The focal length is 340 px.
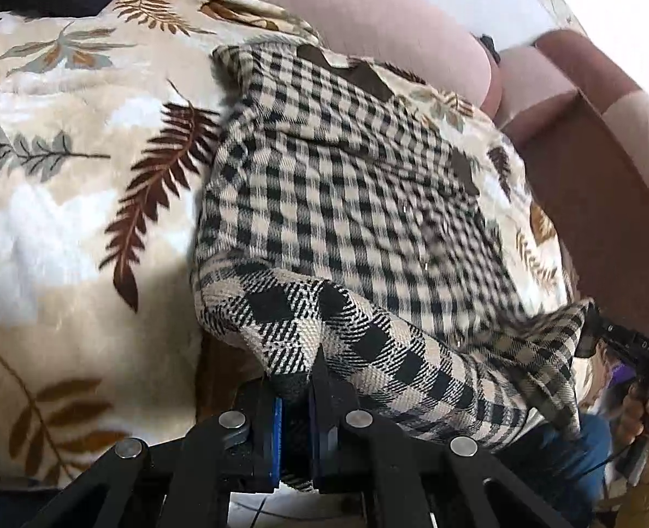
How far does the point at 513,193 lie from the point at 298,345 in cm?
76.4

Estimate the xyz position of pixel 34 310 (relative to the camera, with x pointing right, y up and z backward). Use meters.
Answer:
(-0.163, -0.027, -0.137)

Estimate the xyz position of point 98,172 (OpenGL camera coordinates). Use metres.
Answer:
(-0.167, 0.070, -0.203)

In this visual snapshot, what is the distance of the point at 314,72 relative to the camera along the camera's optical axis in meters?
0.391

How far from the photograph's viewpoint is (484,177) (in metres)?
0.619

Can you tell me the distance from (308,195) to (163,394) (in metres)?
0.206

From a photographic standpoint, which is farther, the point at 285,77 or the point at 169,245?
the point at 285,77

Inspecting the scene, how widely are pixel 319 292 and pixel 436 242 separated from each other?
0.283 metres

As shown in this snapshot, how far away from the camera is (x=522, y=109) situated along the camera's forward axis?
812 mm

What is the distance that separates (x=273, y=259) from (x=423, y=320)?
145 millimetres

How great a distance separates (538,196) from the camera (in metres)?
0.866

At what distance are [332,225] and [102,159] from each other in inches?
7.90

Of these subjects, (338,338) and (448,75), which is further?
(448,75)

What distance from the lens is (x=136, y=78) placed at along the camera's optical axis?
0.853 ft

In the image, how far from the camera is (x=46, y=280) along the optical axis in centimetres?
14.7

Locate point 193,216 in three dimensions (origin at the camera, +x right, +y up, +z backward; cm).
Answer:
(-9.6, 3.5, -23.2)

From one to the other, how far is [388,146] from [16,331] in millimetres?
422

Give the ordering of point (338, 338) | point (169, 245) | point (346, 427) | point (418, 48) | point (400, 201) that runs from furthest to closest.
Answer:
point (418, 48) > point (400, 201) > point (169, 245) > point (338, 338) > point (346, 427)

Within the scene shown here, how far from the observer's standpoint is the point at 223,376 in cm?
18.9

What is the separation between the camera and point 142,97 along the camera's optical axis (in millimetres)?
249

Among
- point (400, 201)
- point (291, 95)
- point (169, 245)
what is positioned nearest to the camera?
point (169, 245)

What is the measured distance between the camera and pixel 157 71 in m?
0.284

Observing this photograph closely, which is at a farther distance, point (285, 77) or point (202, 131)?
point (285, 77)
